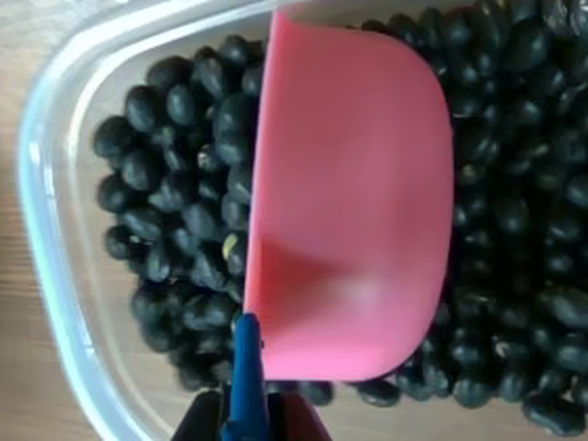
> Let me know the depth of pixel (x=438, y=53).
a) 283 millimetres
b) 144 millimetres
b) 144 millimetres
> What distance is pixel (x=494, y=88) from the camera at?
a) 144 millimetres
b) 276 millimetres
a) 144 millimetres
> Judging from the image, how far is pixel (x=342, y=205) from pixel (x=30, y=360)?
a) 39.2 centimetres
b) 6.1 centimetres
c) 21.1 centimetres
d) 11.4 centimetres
c) 21.1 centimetres
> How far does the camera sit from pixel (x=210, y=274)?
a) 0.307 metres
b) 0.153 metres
b) 0.153 metres
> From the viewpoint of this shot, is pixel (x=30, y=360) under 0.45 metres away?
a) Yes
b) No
a) Yes
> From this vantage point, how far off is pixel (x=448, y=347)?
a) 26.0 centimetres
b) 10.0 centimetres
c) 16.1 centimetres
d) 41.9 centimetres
c) 16.1 centimetres
